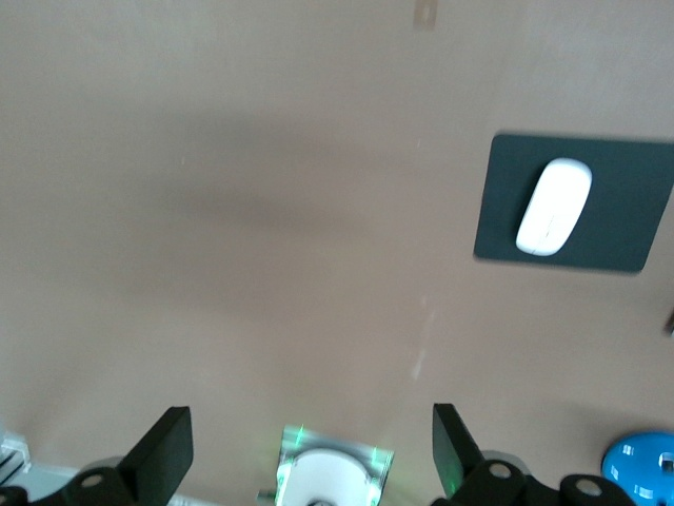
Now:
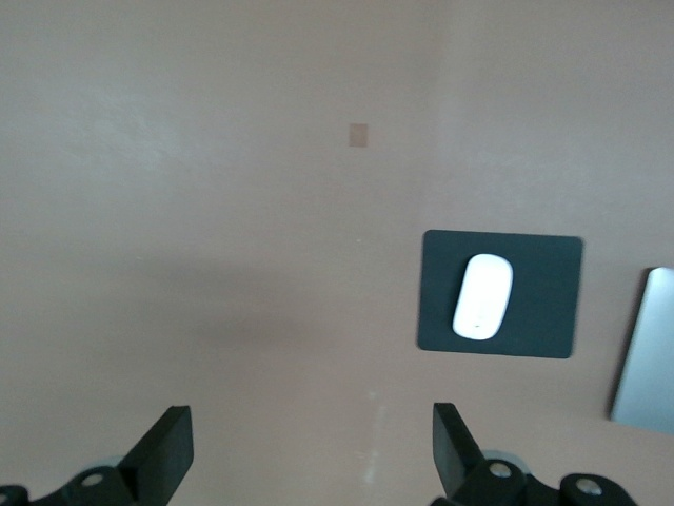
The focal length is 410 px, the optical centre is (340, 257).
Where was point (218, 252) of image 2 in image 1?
[266, 153]
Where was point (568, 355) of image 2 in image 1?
[637, 272]
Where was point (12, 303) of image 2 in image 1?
[66, 203]
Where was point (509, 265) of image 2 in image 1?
[589, 172]
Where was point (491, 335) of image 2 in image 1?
[556, 249]
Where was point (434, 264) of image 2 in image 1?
[502, 170]
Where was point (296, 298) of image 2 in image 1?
[349, 204]
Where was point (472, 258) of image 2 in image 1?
[548, 163]
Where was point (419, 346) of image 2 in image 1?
[477, 255]
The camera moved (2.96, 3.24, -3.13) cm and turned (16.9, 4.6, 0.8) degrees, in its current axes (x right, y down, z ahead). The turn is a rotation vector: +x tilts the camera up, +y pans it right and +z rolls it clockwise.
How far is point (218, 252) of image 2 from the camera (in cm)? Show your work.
Same point in image 1: (266, 153)
Lens distortion: small
Corrected for the turn = (266, 153) rotated by (-16.9, -4.6, -0.8) degrees = (233, 277)
Parallax in y = 277 - 252 = 25 px
Pixels from centre = 277 - 257 = 20 px
Depth = (focal length * move down - pixels from centre * move ahead) / parallax = (410 * 3.24 - 20 * (-3.13)) / 25 = (1328.4 - (-62.6)) / 25 = 1391 / 25 = 55.6 cm
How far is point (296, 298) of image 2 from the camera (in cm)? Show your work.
Same point in image 1: (349, 204)
Lens distortion: small
Corrected for the turn = (349, 204) rotated by (-16.9, -4.6, -0.8) degrees = (316, 326)
Parallax in y = 326 - 298 = 28 px
Pixels from centre = 326 - 257 = 69 px
Depth = (focal length * move down - pixels from centre * move ahead) / parallax = (410 * 3.24 - 69 * (-3.13)) / 28 = (1328.4 - (-215.97)) / 28 = 1544.37 / 28 = 55.2 cm
